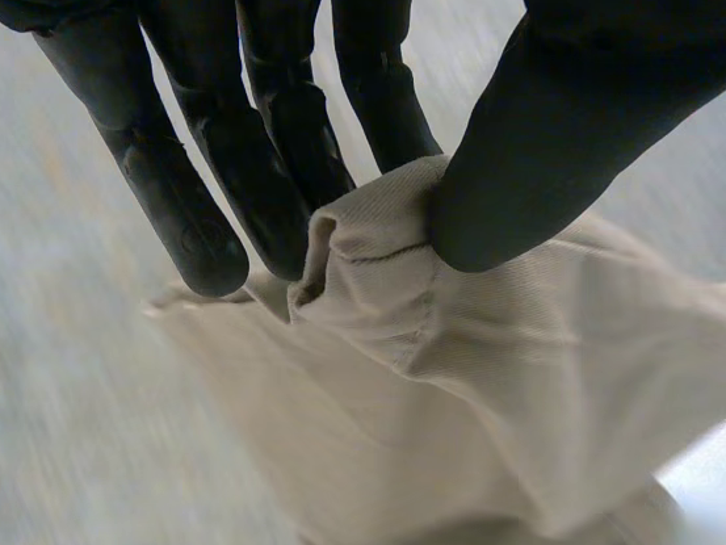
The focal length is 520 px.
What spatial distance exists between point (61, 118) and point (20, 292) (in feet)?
0.742

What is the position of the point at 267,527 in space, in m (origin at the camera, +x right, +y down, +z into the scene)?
(-0.126, 0.335, 0.662)

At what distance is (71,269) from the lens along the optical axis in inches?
25.15

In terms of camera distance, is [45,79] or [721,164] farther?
[721,164]

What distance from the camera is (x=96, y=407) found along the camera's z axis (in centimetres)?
63.0

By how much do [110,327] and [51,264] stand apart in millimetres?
107

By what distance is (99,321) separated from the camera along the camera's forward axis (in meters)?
0.640

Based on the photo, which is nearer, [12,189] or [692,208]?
[12,189]

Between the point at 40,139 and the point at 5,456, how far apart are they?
1.293ft

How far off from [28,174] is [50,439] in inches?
13.07

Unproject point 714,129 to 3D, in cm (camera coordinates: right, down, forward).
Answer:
(59.1, -24.1, 87.9)

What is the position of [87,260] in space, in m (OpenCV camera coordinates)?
(-0.350, -0.015, 0.644)

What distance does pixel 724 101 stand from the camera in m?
0.887

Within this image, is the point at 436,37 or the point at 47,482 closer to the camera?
the point at 47,482

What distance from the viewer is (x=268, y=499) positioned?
664 mm

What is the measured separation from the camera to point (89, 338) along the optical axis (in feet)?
2.087

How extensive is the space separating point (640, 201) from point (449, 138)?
33.3 cm

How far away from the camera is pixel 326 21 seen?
0.752m

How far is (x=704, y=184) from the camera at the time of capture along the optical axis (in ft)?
2.838

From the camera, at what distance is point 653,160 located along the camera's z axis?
0.846 meters

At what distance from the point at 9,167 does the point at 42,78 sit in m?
0.123
